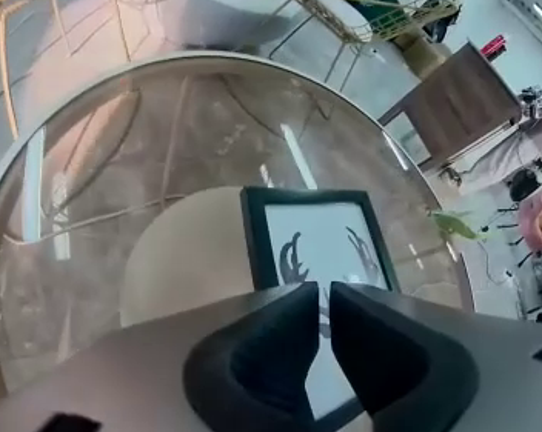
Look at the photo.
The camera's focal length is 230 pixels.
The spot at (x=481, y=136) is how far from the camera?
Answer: About 82.4 centimetres.
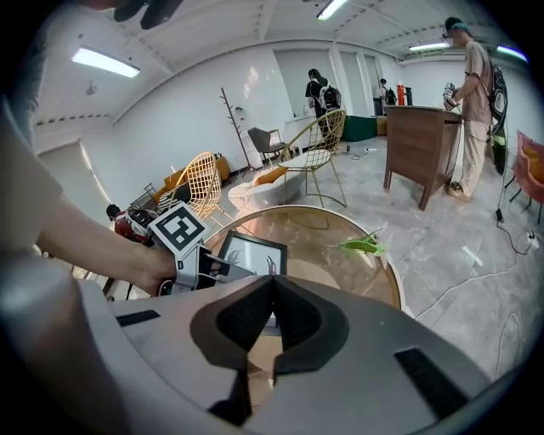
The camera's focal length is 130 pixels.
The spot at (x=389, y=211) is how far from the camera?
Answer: About 80.0 centimetres.
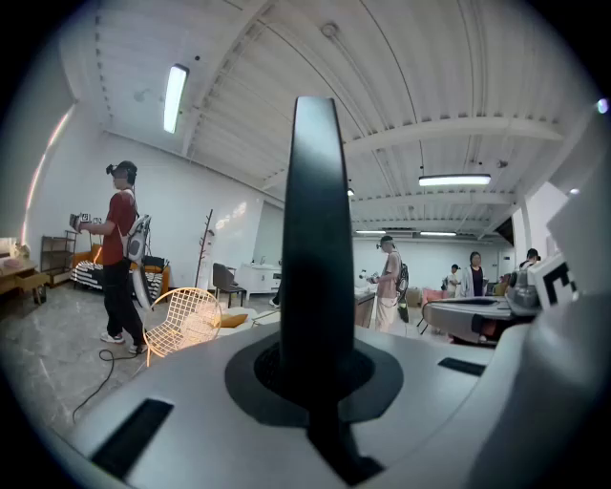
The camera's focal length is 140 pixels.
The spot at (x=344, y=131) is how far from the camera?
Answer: About 165.4 centimetres.
